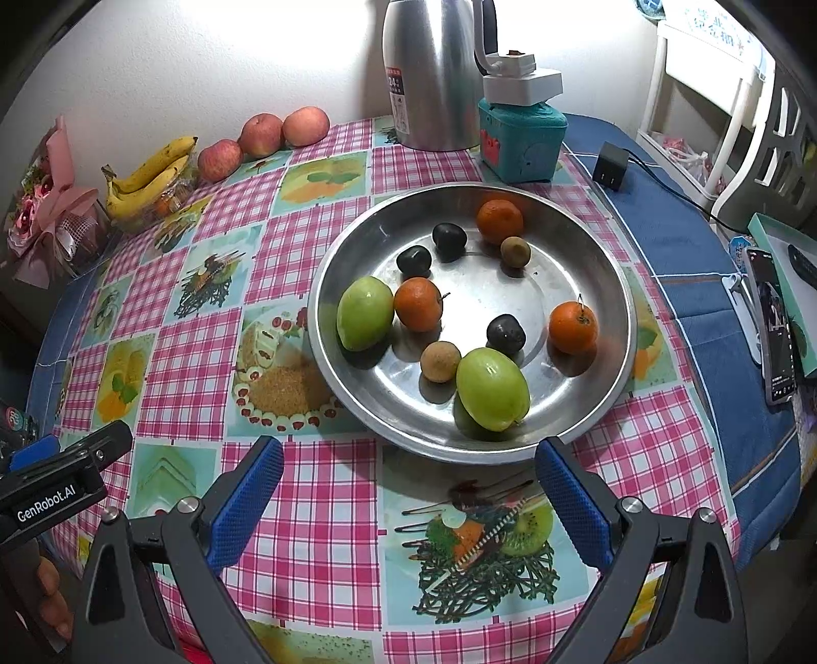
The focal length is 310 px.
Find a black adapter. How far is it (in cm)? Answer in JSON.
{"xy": [611, 164], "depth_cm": 26.2}
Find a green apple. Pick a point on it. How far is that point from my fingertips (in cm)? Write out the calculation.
Where the fingertips would meet: at (409, 437), depth ≈ 12.9 cm
Green apple: at (367, 303), depth ≈ 20.3 cm
Ahead = object depth - fingertip depth = 20.3 - 12.9 = 7.4 cm
Right of the fingertips ≈ -2.7 cm
Down from the fingertips ≈ -6.8 cm
Straight-line distance = √(ahead² + right² + down²) = √(7.4² + (-2.7)² + (-6.8)²) = 10.4 cm
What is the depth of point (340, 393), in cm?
17.8
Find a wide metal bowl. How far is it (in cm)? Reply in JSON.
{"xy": [378, 383], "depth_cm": 21.0}
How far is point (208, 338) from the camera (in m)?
0.252
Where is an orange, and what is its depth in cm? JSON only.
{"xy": [500, 222], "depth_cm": 23.2}
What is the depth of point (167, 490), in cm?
18.6
